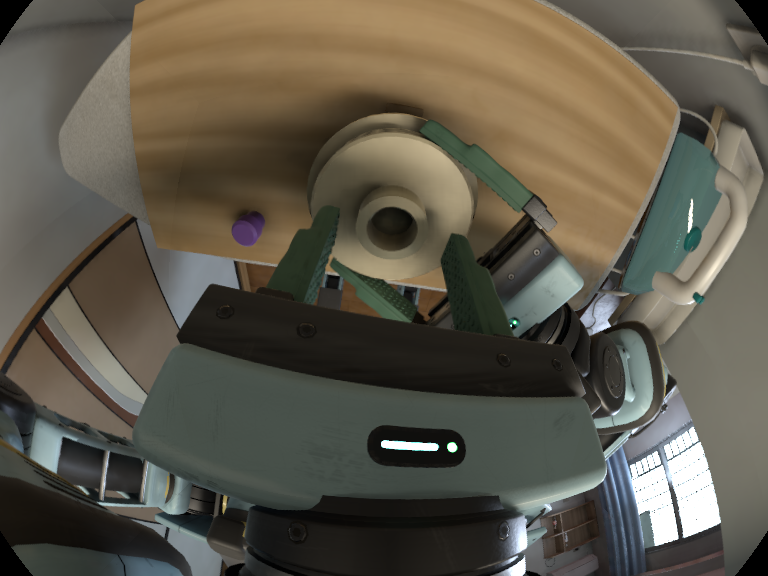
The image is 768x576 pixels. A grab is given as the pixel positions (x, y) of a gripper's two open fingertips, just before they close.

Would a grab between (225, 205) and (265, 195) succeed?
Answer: No

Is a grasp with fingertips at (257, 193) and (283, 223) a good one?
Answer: No

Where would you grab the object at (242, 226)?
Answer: [[237, 206], [270, 237]]

